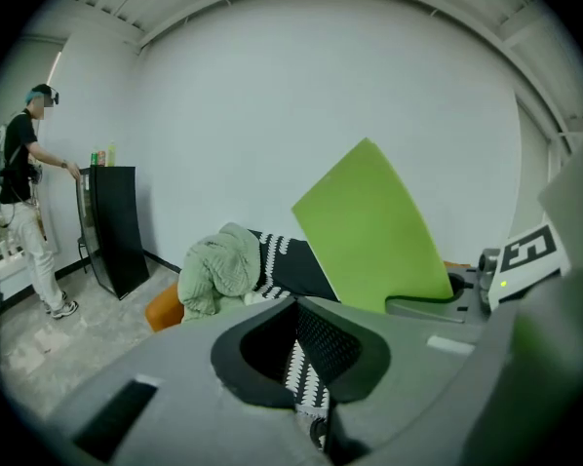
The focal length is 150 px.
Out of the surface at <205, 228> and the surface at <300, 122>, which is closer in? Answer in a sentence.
Of the surface at <205, 228> and the surface at <300, 122>, the camera is closer to the surface at <300, 122>.
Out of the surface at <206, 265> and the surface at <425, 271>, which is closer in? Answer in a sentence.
Of the surface at <206, 265> and the surface at <425, 271>, the camera is closer to the surface at <425, 271>.
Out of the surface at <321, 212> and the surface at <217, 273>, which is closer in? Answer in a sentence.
Of the surface at <321, 212> and the surface at <217, 273>, the camera is closer to the surface at <321, 212>.
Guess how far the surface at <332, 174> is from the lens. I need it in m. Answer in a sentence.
The camera is separated from the surface at <332, 174> by 0.164 meters.
